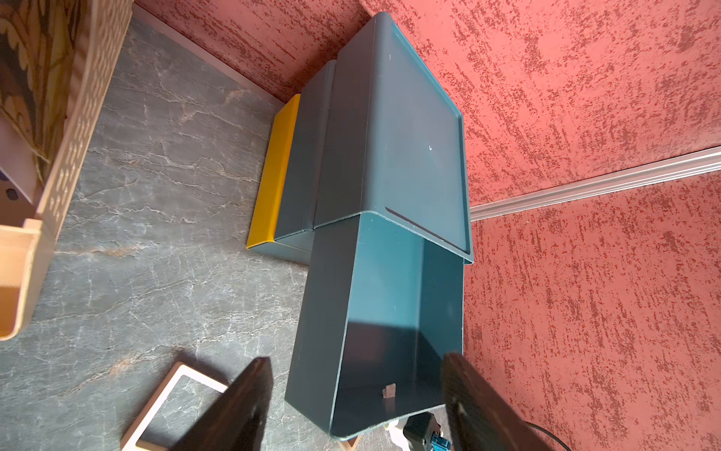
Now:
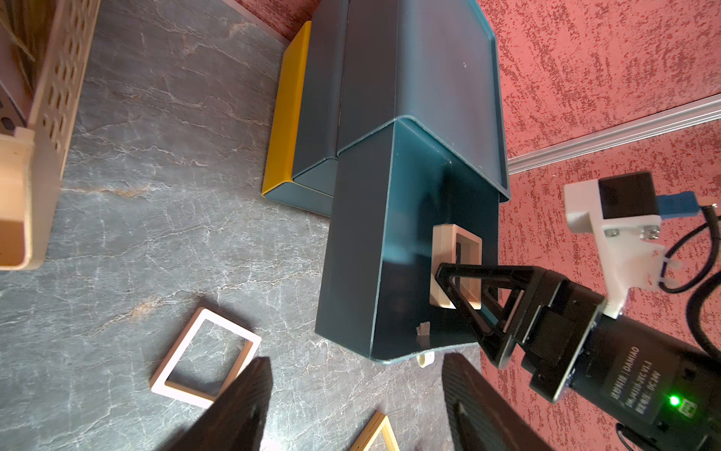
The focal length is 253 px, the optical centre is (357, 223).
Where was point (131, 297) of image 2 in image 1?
[111, 354]
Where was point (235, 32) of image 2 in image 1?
[231, 98]
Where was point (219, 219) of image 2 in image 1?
[203, 273]
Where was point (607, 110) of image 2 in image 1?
[569, 168]
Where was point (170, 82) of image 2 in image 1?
[167, 146]
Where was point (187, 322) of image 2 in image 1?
[164, 378]
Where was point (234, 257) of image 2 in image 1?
[215, 309]
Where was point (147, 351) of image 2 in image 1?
[120, 409]
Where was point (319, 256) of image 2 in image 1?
[299, 304]
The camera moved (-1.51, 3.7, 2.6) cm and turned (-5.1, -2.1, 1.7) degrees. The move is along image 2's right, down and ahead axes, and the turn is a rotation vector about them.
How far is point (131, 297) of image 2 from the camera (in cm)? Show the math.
Match in image 1: (111, 354)
Lens distortion: small, but non-square pixels can throw off triangulation
Depth by eye ≈ 22.4 cm
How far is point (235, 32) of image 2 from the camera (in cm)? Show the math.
Match in image 1: (231, 98)
Lens distortion: small, but non-square pixels can throw off triangulation
Depth by eye ≈ 32.5 cm
